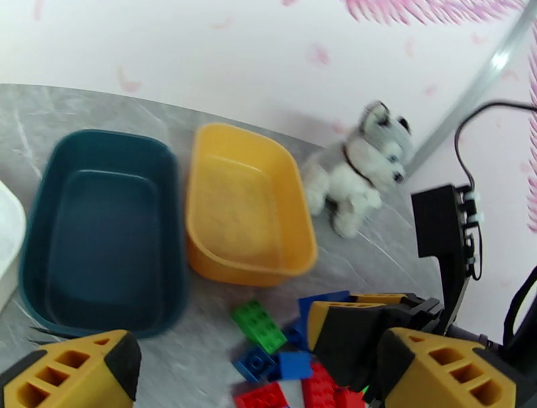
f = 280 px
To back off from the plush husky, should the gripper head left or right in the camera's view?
left
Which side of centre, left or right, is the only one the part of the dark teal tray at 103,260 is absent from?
right
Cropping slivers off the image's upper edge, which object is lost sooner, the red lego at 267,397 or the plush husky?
the plush husky
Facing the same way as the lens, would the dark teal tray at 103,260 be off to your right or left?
left
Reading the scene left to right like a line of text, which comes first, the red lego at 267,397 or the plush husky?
the red lego
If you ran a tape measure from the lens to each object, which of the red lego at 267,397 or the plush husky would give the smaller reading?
the red lego
